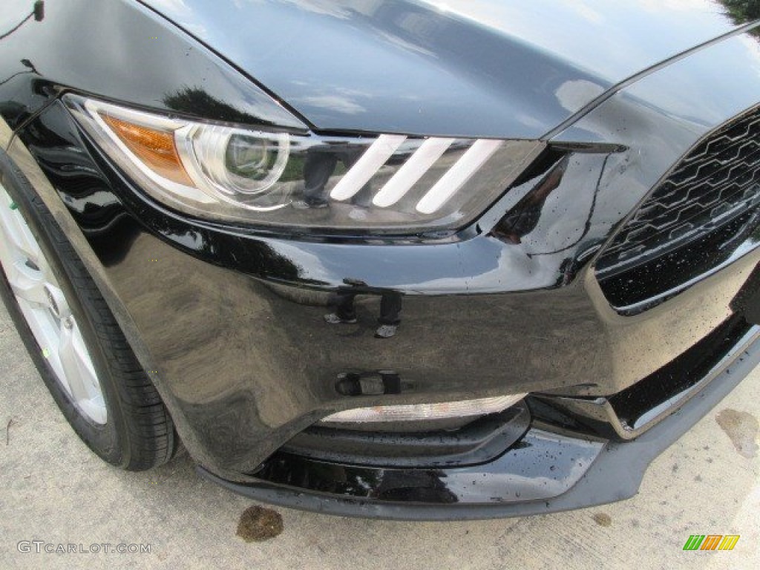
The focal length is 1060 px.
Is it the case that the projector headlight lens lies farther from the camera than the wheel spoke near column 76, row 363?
No

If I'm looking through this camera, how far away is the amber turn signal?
1.33m

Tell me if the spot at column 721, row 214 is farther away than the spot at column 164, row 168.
Yes

